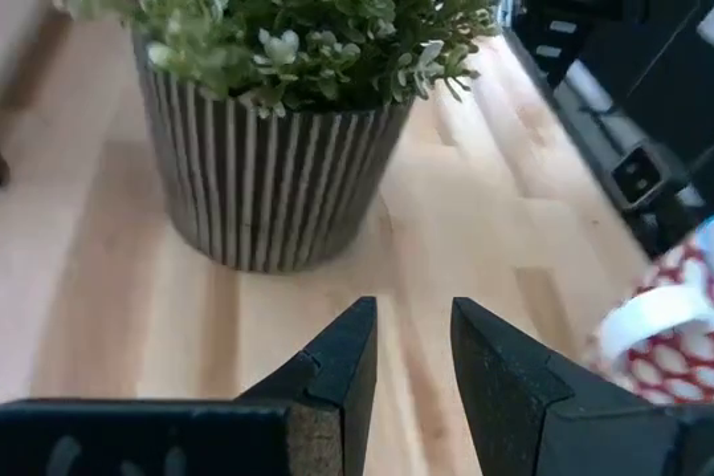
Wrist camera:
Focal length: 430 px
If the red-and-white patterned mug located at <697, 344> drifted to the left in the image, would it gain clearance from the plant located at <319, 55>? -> No.
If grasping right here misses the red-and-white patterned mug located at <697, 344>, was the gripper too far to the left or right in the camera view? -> Left.
